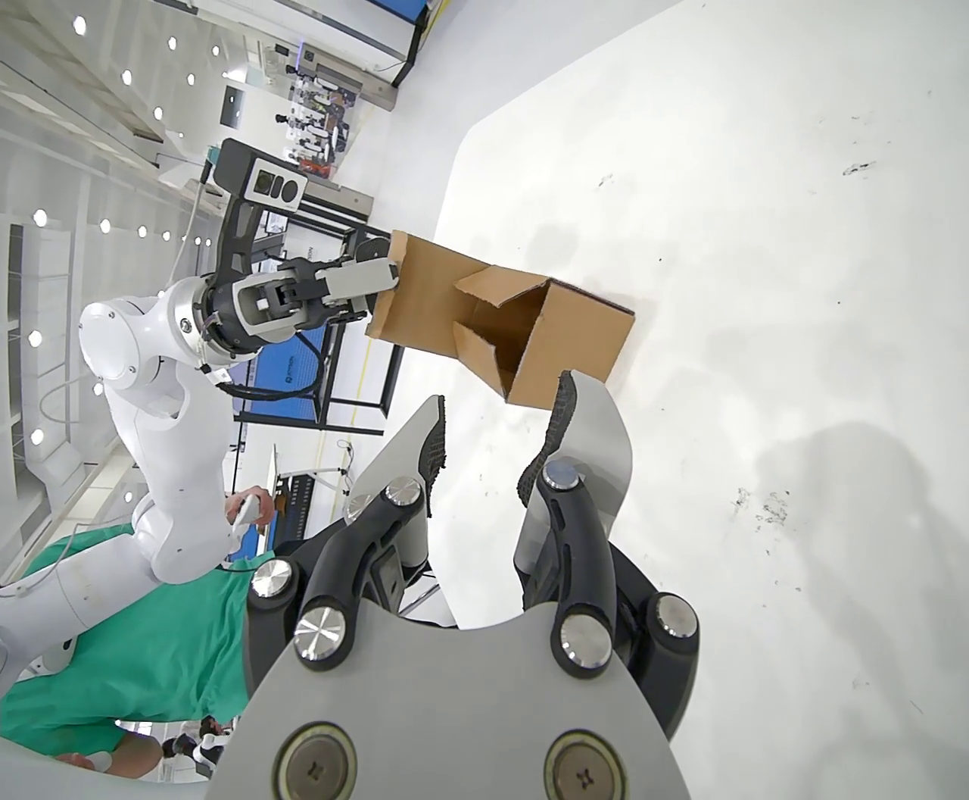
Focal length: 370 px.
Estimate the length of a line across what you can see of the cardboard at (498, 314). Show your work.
Physical size ≈ 7.9 cm
Opposite edges: (475, 374), (515, 270)
Size in pixels = sqrt((515 - 475)^2 + (374 - 270)^2) = 111 px
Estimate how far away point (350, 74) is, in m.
3.38
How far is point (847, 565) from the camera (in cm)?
14.2
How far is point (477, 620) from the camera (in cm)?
37.2
